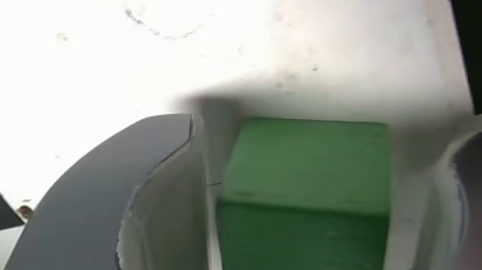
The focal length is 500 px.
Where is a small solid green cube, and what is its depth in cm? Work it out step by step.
Position in the image: (301, 210)
Endpoints: (216, 215), (387, 222)
Span in pixels = √((387 − 216)² + (222 − 215)²) = 171 px
Actual span ≈ 3.9 cm
Depth = focal length × actual span ÷ span in pixels = 500 × 3.9 ÷ 171 = 11.4 cm
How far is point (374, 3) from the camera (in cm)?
12.1
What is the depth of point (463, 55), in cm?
12.2
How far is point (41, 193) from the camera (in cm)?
19.4
